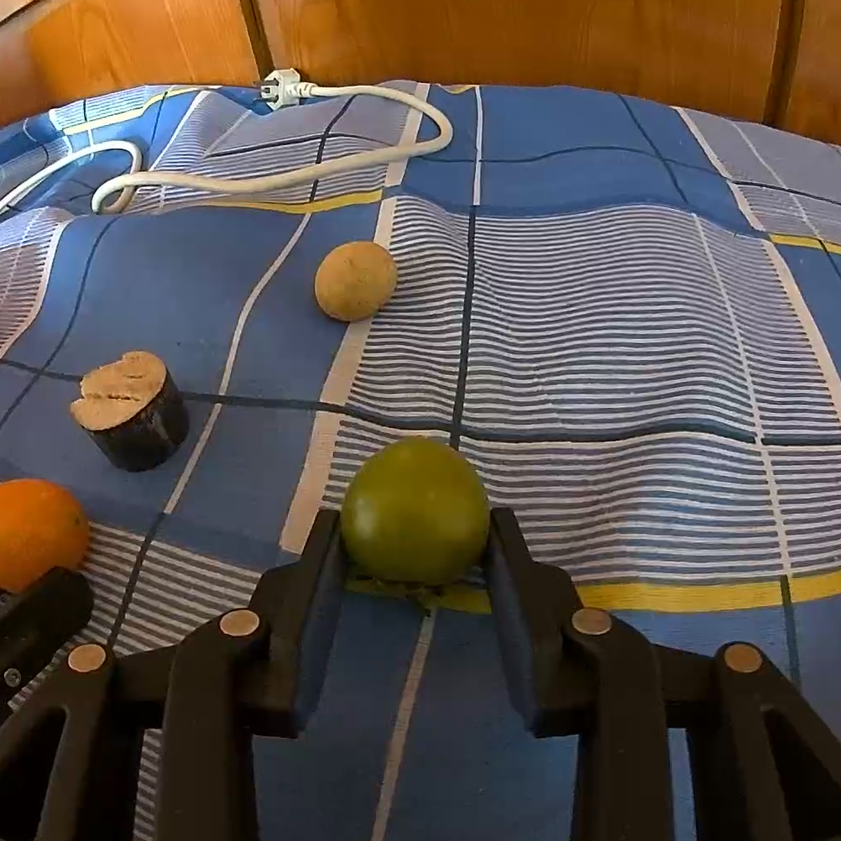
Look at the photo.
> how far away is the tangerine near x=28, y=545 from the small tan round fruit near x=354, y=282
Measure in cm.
12.9
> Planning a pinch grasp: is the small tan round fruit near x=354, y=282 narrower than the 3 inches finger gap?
Yes
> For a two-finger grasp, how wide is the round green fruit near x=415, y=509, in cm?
3.2
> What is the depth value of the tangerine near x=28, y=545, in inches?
4.2
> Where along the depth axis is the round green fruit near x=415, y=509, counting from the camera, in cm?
10.1
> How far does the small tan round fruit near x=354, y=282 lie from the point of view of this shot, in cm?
16.6
